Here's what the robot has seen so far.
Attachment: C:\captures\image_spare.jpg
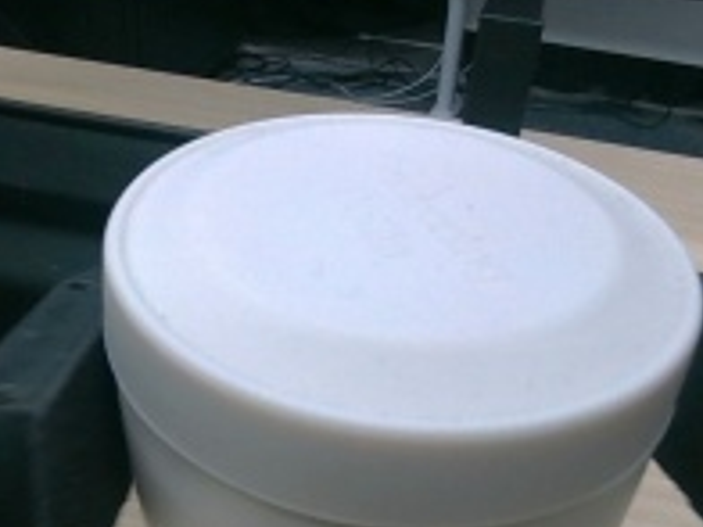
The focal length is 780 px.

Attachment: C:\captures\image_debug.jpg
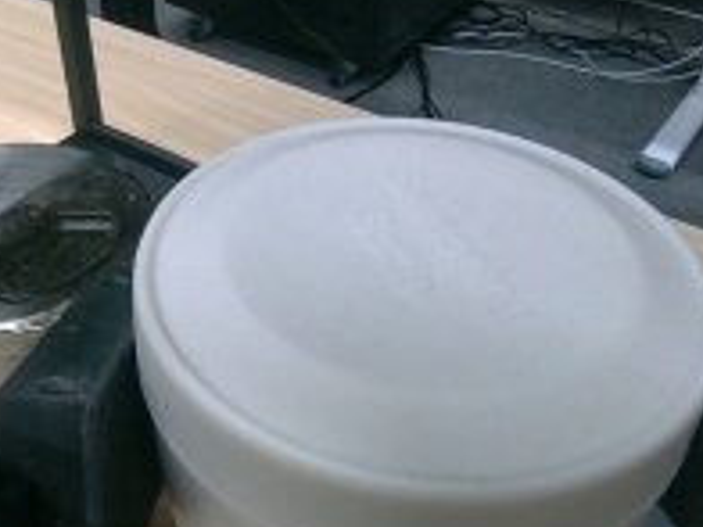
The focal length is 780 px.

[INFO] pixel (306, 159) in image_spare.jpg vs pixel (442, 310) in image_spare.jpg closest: pixel (442, 310) in image_spare.jpg
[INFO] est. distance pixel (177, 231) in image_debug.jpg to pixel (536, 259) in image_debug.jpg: 4 cm
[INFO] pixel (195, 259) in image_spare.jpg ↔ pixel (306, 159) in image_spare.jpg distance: 2 cm
